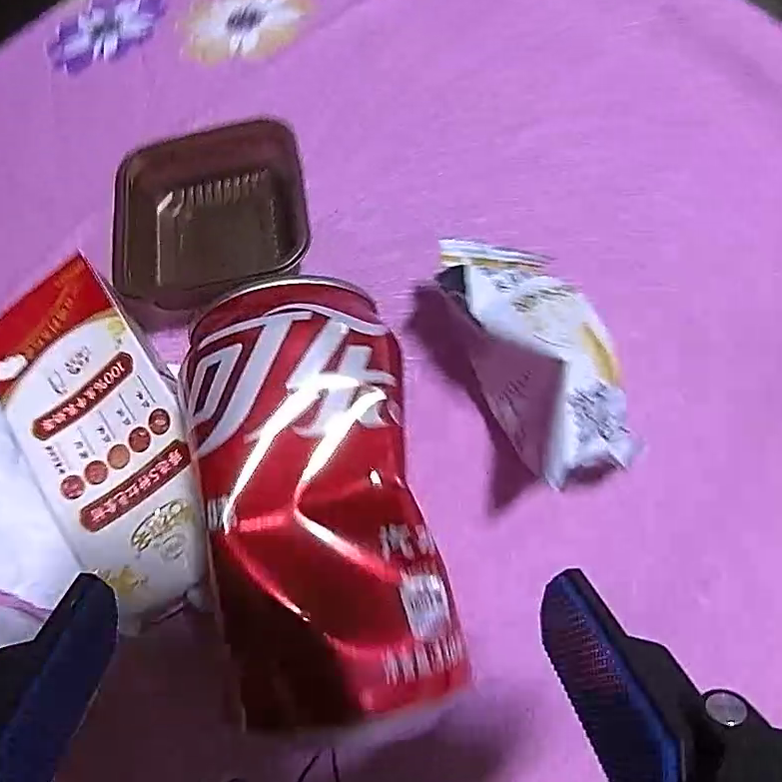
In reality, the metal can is 1.7 inches wide.
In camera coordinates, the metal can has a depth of 4.9 inches.
